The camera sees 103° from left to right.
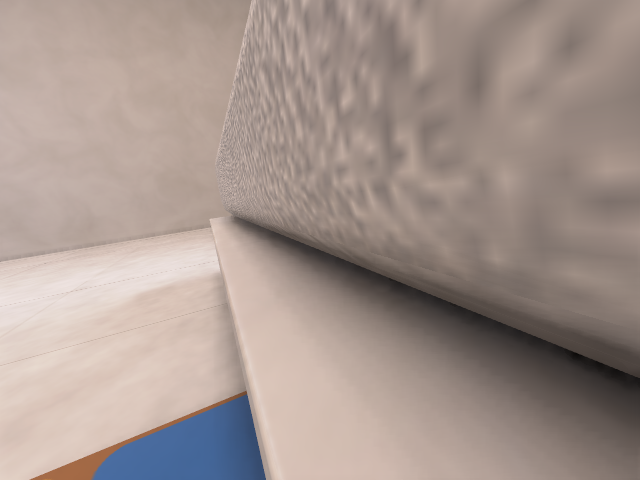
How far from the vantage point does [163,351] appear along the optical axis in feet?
1.692

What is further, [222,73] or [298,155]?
[222,73]

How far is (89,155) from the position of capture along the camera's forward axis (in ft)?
8.323

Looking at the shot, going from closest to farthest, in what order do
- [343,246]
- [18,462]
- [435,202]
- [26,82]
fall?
[435,202] → [343,246] → [18,462] → [26,82]

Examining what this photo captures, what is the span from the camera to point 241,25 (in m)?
2.932

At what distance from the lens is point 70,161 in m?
2.485

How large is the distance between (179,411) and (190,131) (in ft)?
10.355

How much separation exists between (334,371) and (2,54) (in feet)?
12.689

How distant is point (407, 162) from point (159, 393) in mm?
503

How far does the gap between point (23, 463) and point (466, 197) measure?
1.792 ft

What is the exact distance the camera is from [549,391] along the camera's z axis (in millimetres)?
66

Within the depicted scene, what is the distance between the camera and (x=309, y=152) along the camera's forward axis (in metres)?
0.126

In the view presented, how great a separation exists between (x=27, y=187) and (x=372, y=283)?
11.796ft

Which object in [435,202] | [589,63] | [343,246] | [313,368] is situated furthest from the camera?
[343,246]

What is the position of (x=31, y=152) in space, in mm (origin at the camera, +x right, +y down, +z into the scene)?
(-2679, -813, 2368)

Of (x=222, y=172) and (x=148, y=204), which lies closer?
(x=222, y=172)

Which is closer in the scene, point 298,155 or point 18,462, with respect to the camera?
point 298,155

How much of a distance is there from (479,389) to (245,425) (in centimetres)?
31.4

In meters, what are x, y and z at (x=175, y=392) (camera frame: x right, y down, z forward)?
(-0.225, 0.237, 0.397)

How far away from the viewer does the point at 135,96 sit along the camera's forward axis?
8.610 feet

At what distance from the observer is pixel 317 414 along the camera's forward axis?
69 millimetres

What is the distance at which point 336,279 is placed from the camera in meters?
0.167

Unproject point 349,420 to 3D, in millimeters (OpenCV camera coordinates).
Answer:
(8, 46, 66)
